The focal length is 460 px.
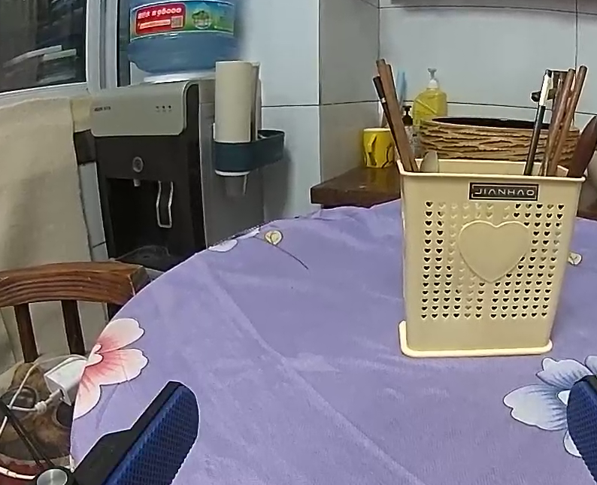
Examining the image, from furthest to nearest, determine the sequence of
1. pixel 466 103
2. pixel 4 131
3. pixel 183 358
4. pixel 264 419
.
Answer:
pixel 466 103 → pixel 4 131 → pixel 183 358 → pixel 264 419

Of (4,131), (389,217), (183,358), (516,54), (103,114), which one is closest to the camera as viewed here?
(183,358)

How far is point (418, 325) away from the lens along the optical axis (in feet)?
1.183

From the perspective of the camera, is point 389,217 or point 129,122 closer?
point 389,217

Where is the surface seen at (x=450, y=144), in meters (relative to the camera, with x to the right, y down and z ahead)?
(0.316, -0.208, 0.919)

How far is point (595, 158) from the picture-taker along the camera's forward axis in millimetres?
786

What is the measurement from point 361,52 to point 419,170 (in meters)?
0.956

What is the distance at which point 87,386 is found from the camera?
34.9 centimetres

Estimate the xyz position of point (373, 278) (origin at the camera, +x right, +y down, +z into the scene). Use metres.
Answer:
(0.085, 0.041, 0.522)

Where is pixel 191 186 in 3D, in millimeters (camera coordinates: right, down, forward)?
(-225, -116, 938)

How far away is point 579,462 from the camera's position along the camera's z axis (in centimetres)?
22.4

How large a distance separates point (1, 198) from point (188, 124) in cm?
45.1

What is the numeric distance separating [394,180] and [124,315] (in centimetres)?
76.8

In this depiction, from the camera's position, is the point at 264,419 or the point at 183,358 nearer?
the point at 264,419

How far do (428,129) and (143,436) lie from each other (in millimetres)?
982

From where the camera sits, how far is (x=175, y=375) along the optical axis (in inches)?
14.28

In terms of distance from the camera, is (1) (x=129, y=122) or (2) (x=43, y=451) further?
(1) (x=129, y=122)

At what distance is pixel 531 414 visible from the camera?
0.278 m

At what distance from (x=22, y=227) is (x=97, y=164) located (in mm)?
246

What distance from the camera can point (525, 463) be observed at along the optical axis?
0.772 ft

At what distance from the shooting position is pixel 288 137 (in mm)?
1110

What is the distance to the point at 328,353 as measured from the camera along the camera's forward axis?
38.4 centimetres

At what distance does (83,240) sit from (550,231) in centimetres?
105.3
